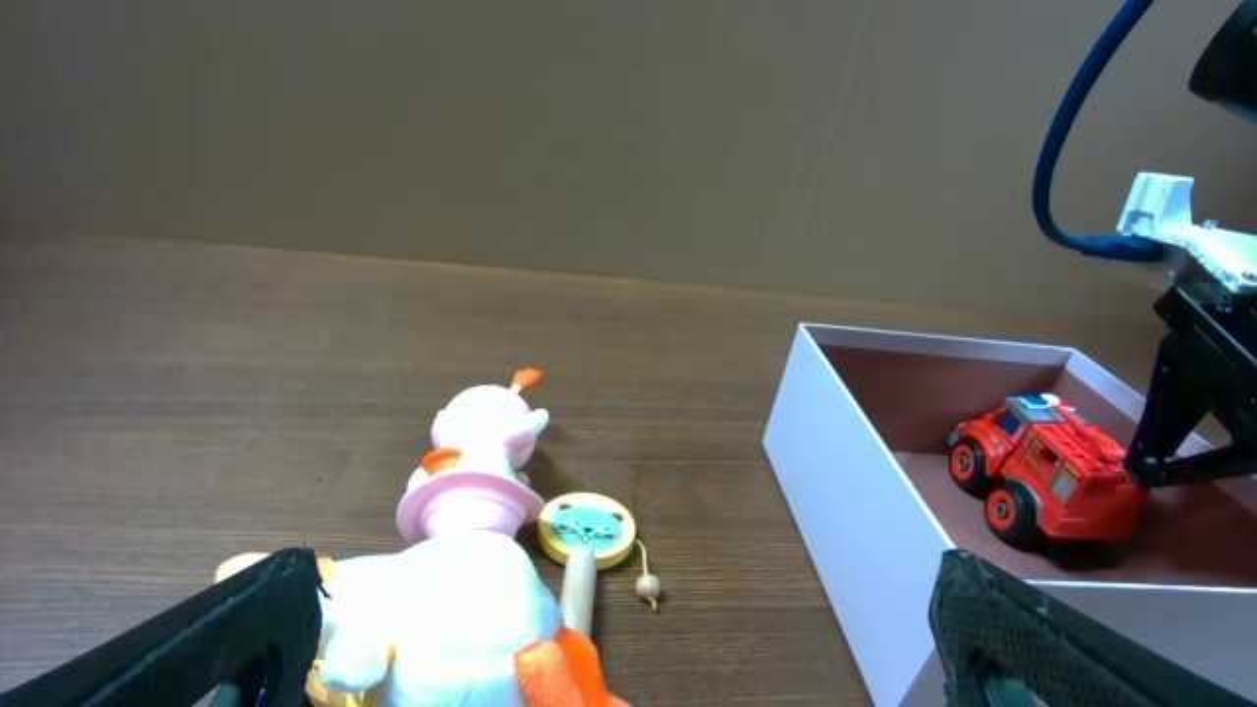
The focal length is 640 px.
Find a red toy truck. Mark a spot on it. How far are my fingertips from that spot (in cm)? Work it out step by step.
Where the fingertips would meet: at (622, 580), depth ≈ 9.5 cm
Red toy truck: at (1032, 458), depth ≈ 36.0 cm
Forward = object depth − fingertip depth = 36.0 − 9.5 = 26.5 cm
Right of the fingertips ≈ 23.0 cm
Down from the fingertips ≈ 2.5 cm
Straight-line distance = √(forward² + right² + down²) = √(26.5² + 23.0² + 2.5²) = 35.2 cm
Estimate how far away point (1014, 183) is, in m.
0.627
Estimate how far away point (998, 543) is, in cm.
37.0
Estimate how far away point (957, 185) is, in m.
0.622
